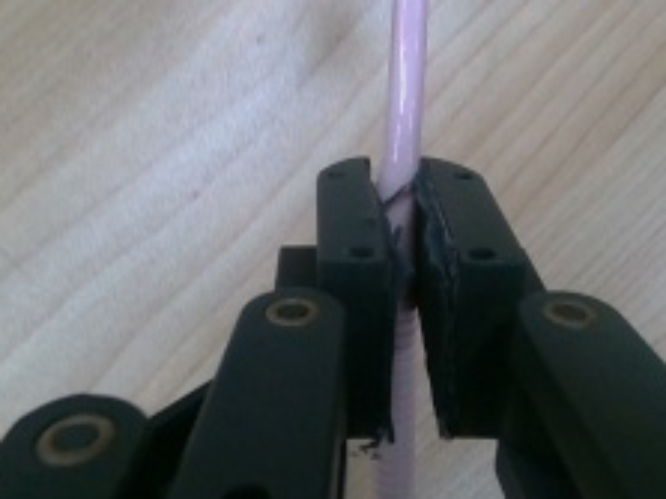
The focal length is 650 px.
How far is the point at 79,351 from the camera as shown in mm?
151

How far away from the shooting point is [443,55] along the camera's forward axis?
15.6 cm

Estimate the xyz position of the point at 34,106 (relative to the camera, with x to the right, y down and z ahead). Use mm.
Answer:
(-69, -33, 151)

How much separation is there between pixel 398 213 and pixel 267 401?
1.77 inches

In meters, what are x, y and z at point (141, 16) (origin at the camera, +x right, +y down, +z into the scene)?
(-0.045, -0.055, 0.153)

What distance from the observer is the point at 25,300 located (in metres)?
0.150

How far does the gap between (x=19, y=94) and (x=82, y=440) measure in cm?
11.4

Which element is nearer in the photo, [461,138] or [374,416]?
[374,416]

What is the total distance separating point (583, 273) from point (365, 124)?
2.54 inches

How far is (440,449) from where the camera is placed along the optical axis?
155mm

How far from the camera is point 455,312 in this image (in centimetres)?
8.1

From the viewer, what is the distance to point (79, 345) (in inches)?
5.94

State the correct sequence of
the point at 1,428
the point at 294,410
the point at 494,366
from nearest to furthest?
1. the point at 294,410
2. the point at 494,366
3. the point at 1,428

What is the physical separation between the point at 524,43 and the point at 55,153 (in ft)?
0.380

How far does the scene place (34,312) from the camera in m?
0.150

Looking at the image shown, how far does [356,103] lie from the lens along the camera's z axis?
0.155 metres

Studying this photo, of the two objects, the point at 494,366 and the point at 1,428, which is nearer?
the point at 494,366

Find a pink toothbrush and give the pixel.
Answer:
[404,91]
